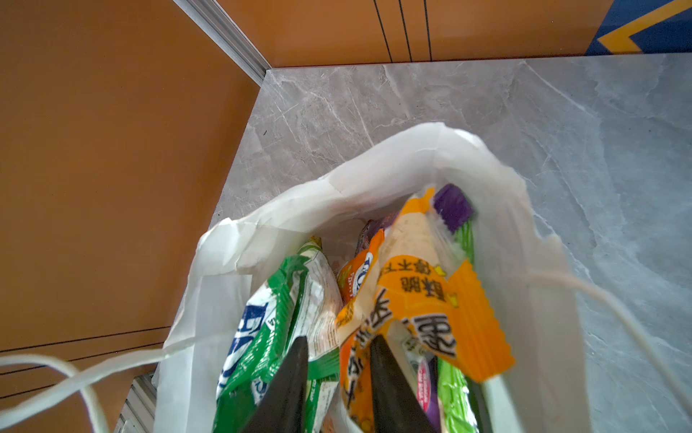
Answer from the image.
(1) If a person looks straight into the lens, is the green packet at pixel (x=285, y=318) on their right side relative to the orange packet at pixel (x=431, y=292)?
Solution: Yes
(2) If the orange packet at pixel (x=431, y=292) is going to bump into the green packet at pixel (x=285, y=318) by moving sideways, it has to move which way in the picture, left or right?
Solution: Left
